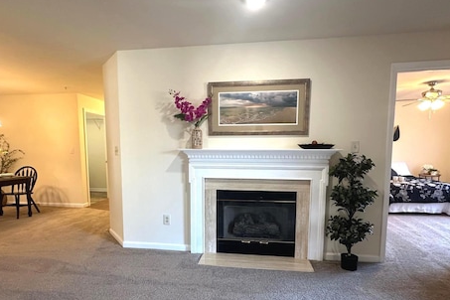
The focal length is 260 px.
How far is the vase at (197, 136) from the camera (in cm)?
288.9
